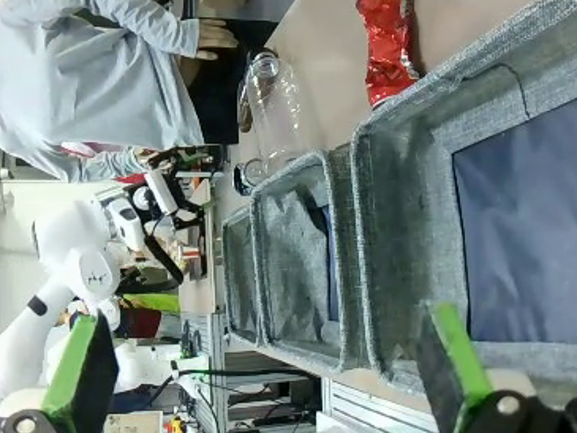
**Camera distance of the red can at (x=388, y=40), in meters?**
Its depth is about 0.537 meters.

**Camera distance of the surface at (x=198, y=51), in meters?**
Its depth is about 1.196 meters.

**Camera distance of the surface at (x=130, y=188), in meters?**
Its depth is about 0.938 meters.

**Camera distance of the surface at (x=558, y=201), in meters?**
Its depth is about 0.362 meters.

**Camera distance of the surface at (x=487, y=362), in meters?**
Its depth is about 0.431 meters.

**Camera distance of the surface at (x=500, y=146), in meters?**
Its depth is about 0.417 meters.

